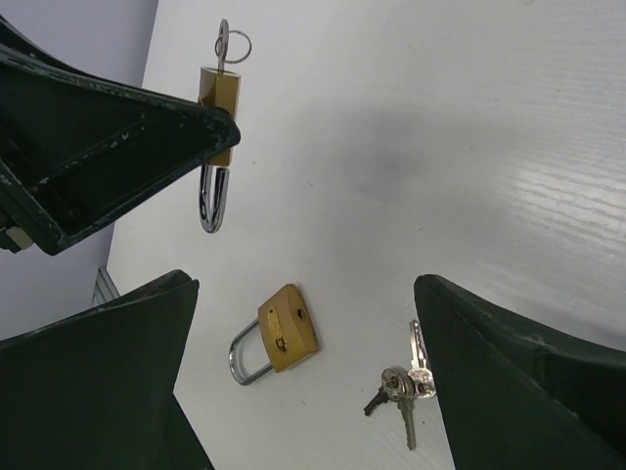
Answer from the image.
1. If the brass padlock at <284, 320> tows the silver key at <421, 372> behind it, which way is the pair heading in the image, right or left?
left
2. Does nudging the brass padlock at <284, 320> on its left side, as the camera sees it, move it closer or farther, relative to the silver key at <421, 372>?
closer
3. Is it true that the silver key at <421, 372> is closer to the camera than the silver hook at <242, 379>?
yes
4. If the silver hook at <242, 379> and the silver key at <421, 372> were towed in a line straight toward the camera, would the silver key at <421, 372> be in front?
yes
